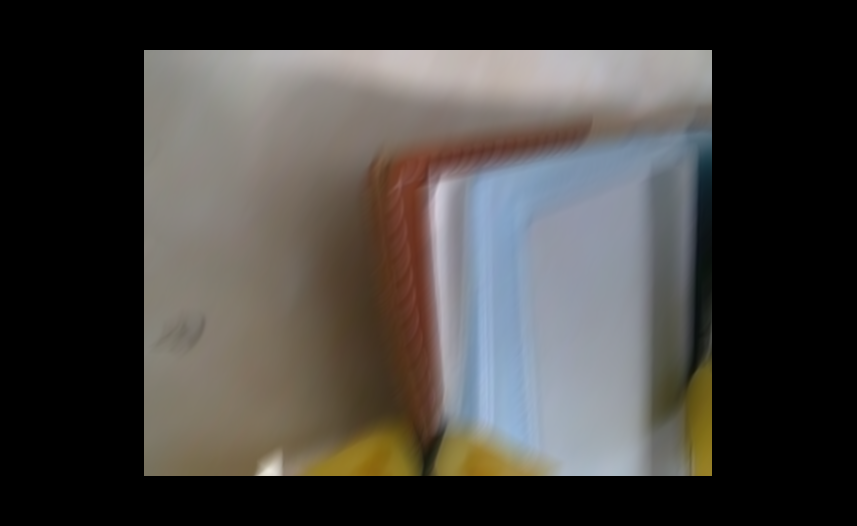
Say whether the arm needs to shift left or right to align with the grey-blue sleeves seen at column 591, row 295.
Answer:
right
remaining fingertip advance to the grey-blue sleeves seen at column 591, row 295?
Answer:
about 1.2 inches
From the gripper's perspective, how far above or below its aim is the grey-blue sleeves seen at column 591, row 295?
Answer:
0.5 inches up
